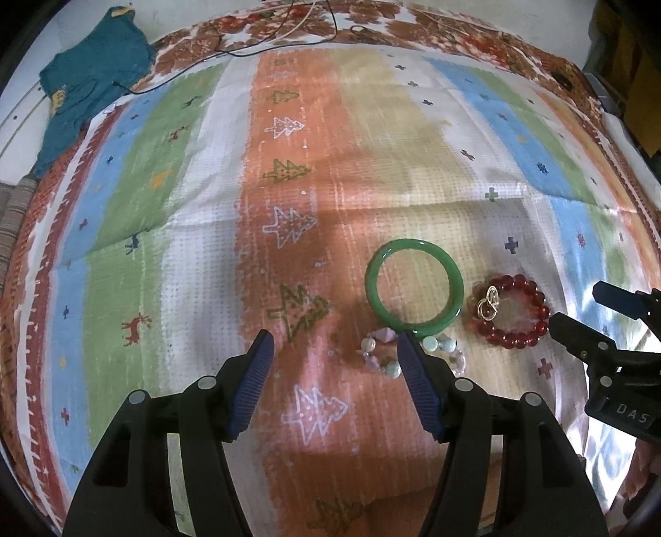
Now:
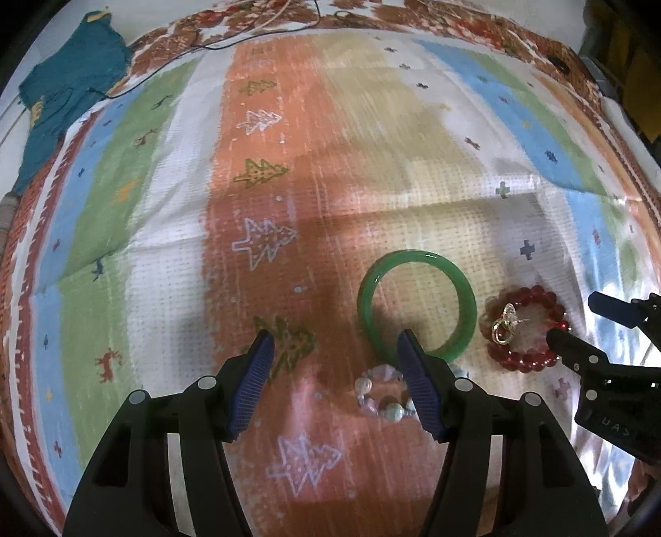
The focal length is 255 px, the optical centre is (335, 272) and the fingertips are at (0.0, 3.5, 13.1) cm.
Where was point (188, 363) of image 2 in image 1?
[218, 323]
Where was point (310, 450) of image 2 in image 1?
[320, 401]
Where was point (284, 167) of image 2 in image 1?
[306, 167]
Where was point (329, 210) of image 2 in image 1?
[344, 204]
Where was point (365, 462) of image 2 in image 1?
[368, 416]
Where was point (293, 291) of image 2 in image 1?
[314, 265]
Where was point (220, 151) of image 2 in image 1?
[250, 150]
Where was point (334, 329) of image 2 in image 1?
[345, 299]
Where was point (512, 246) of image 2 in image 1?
[498, 241]
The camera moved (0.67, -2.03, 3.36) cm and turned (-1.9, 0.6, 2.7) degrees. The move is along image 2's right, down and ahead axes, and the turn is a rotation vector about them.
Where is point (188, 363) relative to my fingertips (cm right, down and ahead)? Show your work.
Same point in image 1: (218, 323)
Lens distortion: too large to triangulate
Depth by eye ~ 12.5 cm
Right of the camera ~ -8.7 cm
Down from the camera ~ 5.4 cm
Offset = (right, down, depth) - fingertips = (-8.7, 5.4, 12.5) - (0.0, 3.5, 13.1) = (-8.7, 1.9, -0.6) cm
If I closed now, would that point be between the fingertips? no
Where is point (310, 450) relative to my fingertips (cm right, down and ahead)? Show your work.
Same point in image 1: (320, 401)
Lens distortion: too large to triangulate
Depth by eye ~ 11.2 cm
Right of the camera ~ -1.4 cm
Down from the camera ~ 9.6 cm
Offset = (right, down, depth) - fingertips = (-1.4, 9.6, 11.2) - (0.0, 3.5, 13.1) = (-1.4, 6.1, -1.9) cm
If I closed now, would that point be between the fingertips? no
